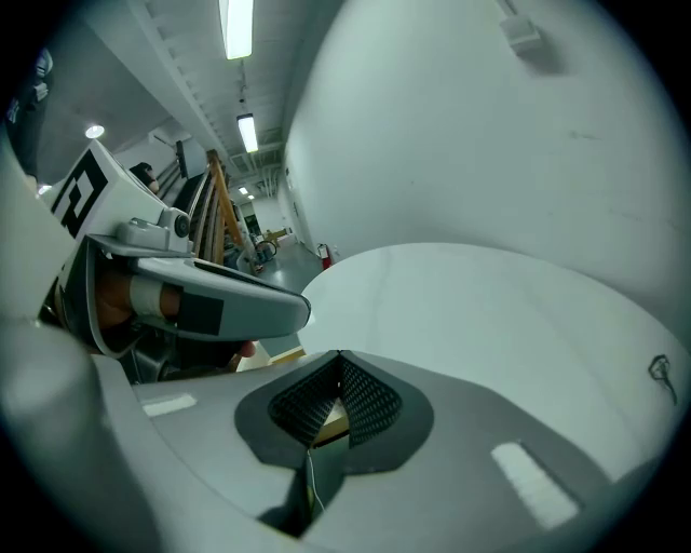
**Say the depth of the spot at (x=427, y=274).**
Its depth is about 36.1 centimeters.

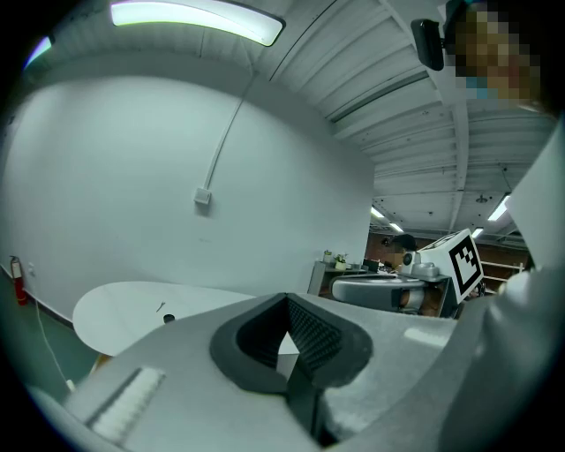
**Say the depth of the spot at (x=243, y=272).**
Its depth is about 89.2 centimeters.

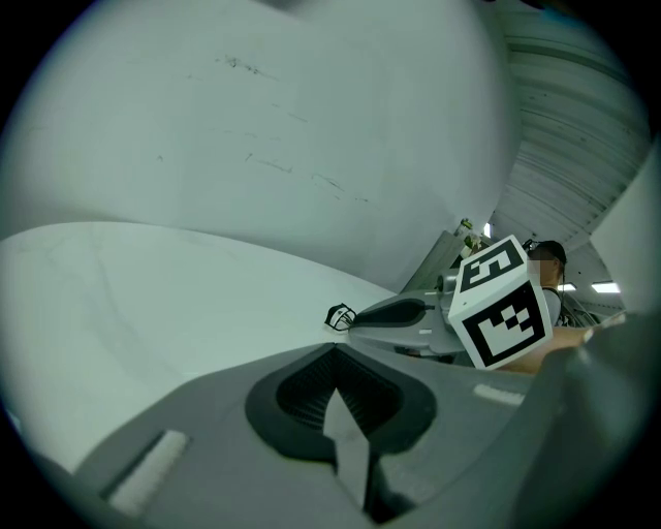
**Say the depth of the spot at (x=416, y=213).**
Its depth is about 52.9 centimeters.

